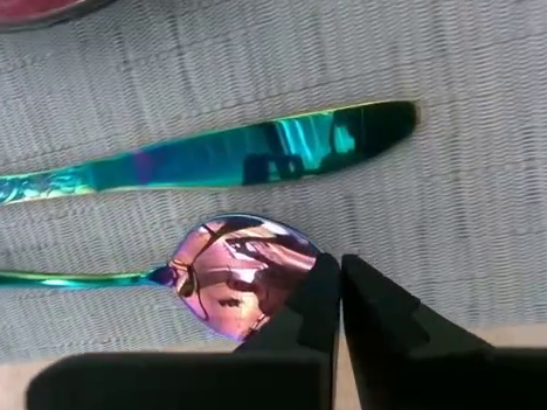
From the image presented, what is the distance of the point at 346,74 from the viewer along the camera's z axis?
112 mm

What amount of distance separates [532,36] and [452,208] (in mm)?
51

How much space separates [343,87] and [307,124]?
1.5 centimetres

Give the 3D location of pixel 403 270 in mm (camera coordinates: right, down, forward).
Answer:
(42, 21, 120)

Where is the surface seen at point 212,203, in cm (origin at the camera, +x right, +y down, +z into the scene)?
(-2.1, 0.0, 13.5)

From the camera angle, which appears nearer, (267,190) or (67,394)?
(67,394)

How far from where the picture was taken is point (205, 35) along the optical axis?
122mm

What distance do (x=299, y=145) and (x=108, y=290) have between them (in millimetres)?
99

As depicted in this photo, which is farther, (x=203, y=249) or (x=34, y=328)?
(x=34, y=328)

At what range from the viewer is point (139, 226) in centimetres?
14.6

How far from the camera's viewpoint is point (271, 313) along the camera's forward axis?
125 millimetres

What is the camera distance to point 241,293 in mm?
129

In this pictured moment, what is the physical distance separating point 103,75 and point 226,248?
0.073 m

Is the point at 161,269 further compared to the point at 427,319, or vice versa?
the point at 161,269

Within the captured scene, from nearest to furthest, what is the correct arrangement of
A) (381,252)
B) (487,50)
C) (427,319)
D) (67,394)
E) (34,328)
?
1. (67,394)
2. (427,319)
3. (487,50)
4. (381,252)
5. (34,328)

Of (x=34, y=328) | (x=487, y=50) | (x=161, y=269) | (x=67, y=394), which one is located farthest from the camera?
(x=34, y=328)

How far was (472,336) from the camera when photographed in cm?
5.8

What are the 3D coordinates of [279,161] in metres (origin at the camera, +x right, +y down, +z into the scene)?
(0.002, -0.014, 0.123)

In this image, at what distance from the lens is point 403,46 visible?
0.105 m

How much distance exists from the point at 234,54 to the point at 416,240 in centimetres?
8.2

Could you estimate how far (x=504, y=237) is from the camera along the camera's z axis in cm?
10.9

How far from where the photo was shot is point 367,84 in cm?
11.1

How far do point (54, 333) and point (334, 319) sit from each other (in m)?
0.152
